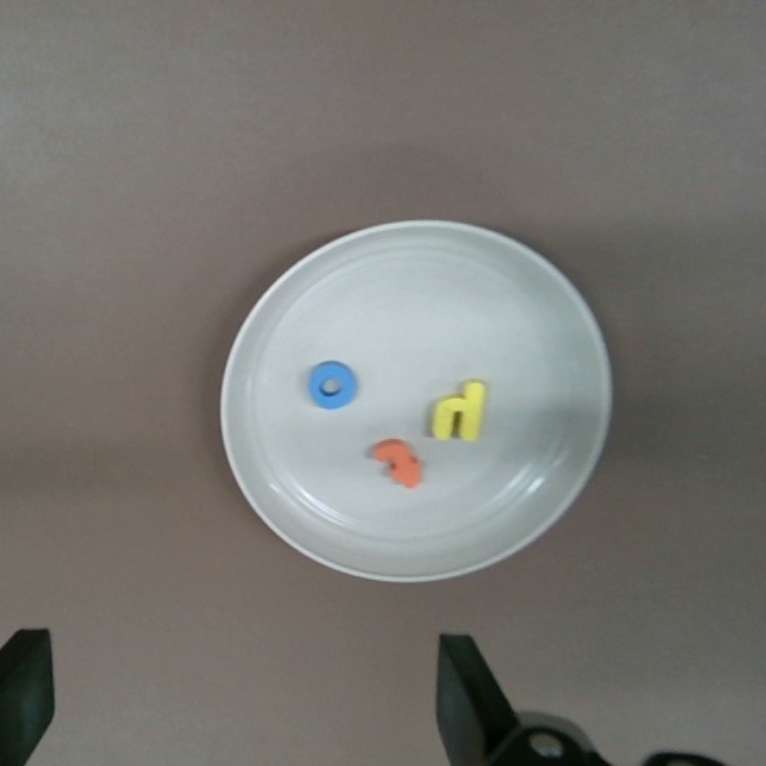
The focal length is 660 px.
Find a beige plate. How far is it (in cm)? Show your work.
Location: (426, 307)
Opposite edges: (221, 401), (612, 401)
Size in the image = 612 − 221 = 391 px
Actual size ≈ 19.8 cm
Depth = focal length × actual size / size in the image = 660 × 19.8 / 391 = 33.4 cm
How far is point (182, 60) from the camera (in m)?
0.307
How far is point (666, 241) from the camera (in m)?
0.323
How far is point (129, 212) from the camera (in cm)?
33.3
